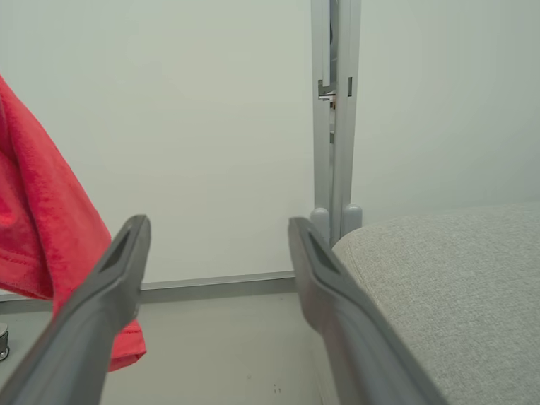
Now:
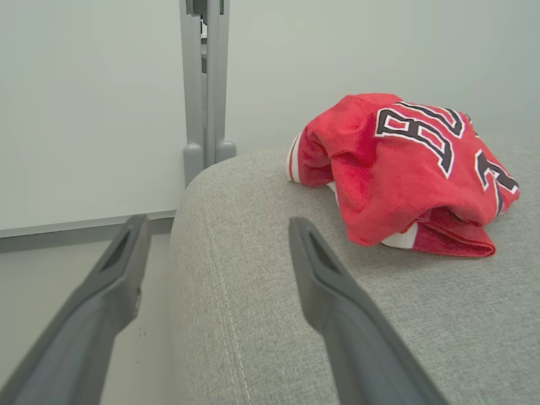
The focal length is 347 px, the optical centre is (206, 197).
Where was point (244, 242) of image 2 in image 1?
[408, 301]
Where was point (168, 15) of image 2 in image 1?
[300, 100]
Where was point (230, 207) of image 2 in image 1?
[386, 269]
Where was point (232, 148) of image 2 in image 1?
[358, 211]
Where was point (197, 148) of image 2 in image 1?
[324, 212]
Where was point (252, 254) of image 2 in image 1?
[419, 312]
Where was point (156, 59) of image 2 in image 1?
[289, 136]
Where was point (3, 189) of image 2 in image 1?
[155, 247]
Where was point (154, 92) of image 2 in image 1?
[286, 164]
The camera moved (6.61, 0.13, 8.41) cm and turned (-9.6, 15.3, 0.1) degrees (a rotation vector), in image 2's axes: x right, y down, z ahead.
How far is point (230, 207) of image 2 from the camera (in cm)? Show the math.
Match in image 1: (386, 269)
Lens distortion: small
With the camera's turn undone = (386, 269) rotated by (9.6, -15.3, -0.1) degrees = (278, 206)
Shift in x = 278 - 230 = 48 px
Pixels from centre = 278 - 206 = 72 px
Depth = (focal length * move right - pixels from centre * move ahead) / shift = (347 * 6.61 - 72 * 8.41) / 48 = (2293.67 - 605.52) / 48 = 1688.15 / 48 = 35.2 cm
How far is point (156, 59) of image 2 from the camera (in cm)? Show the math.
Match in image 1: (289, 136)
Lens distortion: small
With the camera's turn undone = (289, 136) rotated by (9.6, -15.3, -0.1) degrees = (196, 76)
Shift in x = 196 - 156 = 40 px
Pixels from centre = 196 - 206 = -10 px
Depth = (focal length * move right - pixels from centre * move ahead) / shift = (347 * 6.61 - (-10) * 8.41) / 40 = (2293.67 - (-84.1)) / 40 = 2377.77 / 40 = 59.4 cm
